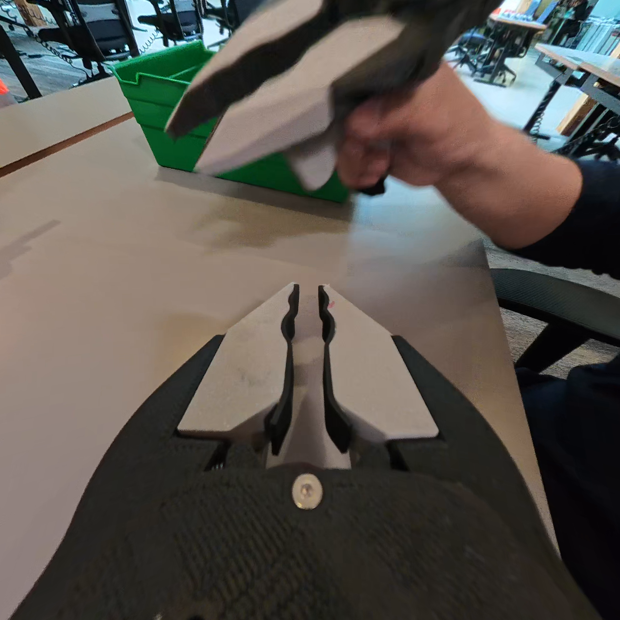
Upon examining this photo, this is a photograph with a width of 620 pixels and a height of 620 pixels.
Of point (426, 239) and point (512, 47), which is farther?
point (512, 47)

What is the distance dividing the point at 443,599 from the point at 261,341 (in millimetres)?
73

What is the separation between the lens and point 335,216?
1.087 feet

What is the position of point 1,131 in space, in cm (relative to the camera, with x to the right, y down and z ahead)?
(-44.4, -25.7, 37.5)

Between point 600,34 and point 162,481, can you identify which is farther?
point 600,34

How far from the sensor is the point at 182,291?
0.771ft

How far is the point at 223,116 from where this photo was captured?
4.35 inches

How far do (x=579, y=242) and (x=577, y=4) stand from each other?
750.9 cm

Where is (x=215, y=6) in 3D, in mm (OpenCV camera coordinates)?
(-1374, -4427, 3796)

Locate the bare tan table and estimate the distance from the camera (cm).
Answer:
(100,268), 24.1 cm

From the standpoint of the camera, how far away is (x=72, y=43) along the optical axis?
6.284 feet

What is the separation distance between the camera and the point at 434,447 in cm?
6.1

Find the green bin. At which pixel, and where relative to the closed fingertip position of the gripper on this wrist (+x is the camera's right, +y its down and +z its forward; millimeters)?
(157,100), offset (-168, -217, 136)

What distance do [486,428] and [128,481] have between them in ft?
0.273

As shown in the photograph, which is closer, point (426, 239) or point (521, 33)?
point (426, 239)

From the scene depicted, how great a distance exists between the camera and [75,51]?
6.436 ft

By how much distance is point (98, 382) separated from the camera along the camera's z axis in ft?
0.589

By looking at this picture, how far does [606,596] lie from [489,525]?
271 millimetres

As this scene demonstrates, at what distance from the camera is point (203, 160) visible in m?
0.116
